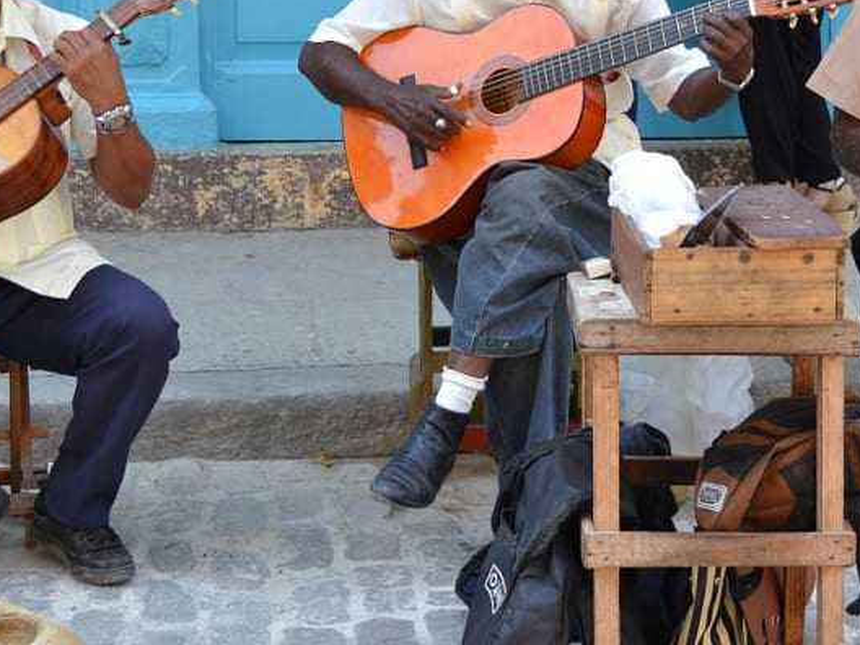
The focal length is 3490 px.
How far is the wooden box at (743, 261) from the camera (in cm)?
569.5
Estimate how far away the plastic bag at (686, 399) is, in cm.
761.8
